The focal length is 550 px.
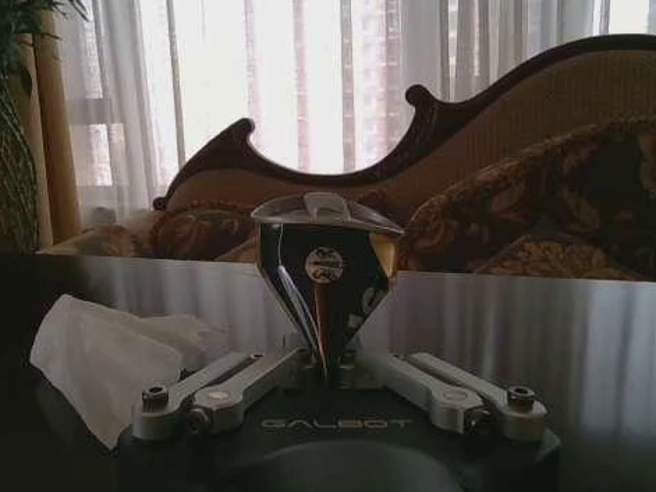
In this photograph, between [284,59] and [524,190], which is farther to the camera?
[284,59]

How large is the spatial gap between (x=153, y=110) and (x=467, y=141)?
146.8 cm

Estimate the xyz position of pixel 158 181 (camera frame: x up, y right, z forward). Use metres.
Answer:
(0.294, -0.779, 2.451)

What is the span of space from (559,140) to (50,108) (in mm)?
2164

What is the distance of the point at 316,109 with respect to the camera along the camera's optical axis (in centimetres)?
220.8

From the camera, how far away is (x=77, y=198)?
2.53 m

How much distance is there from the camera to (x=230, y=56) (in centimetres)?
223.0

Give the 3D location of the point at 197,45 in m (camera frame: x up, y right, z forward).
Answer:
(0.855, -0.556, 2.249)

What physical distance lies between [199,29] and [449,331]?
87.00 inches

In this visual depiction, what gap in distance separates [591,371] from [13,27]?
2.06m

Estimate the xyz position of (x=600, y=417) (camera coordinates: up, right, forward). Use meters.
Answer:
(-0.075, 0.119, 0.250)

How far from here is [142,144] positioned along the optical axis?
7.945 feet

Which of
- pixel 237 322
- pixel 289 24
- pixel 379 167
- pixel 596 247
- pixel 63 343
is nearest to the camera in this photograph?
pixel 63 343

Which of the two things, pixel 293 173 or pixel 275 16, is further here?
pixel 275 16

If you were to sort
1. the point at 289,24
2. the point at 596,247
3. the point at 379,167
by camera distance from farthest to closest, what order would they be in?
1. the point at 289,24
2. the point at 379,167
3. the point at 596,247

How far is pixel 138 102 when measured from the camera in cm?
237.7

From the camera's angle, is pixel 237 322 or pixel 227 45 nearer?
pixel 237 322

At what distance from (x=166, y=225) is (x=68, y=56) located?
1.37 m

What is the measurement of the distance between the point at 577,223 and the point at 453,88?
3.227 ft

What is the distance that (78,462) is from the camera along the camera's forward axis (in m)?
0.22

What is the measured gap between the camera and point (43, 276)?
0.46 m

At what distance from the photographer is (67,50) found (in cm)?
240.5

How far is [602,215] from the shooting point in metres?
1.25
